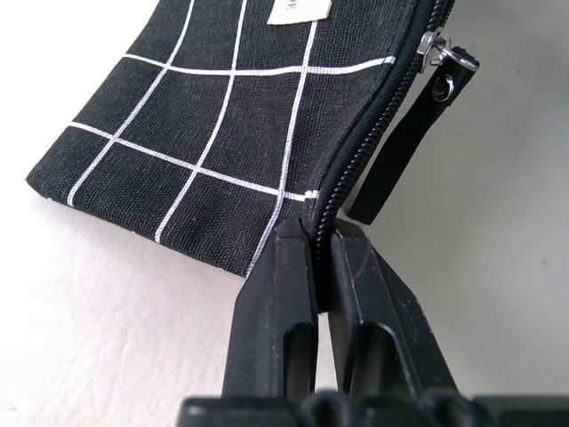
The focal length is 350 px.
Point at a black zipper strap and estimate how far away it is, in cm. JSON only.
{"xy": [451, 76], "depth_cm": 9.2}
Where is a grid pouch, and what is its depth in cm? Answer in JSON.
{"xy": [234, 124], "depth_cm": 14.0}
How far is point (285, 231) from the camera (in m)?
0.082
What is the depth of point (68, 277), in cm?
13.7
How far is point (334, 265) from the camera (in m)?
0.075
